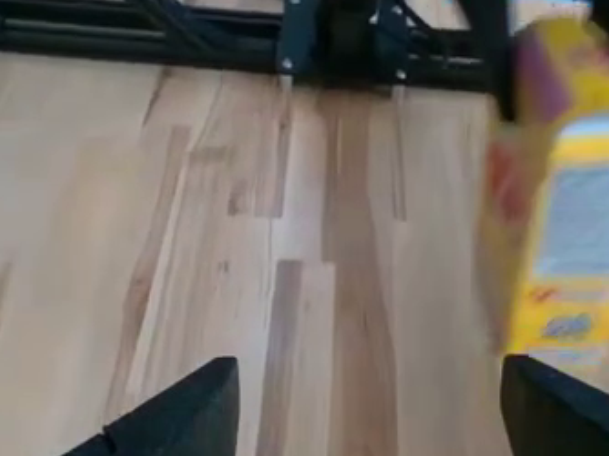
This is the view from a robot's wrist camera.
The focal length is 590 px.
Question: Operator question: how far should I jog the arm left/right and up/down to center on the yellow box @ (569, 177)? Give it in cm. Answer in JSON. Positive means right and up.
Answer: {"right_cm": 6.5, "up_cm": 2.1}

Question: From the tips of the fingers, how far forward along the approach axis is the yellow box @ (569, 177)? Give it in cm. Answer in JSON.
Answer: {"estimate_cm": 8.4}

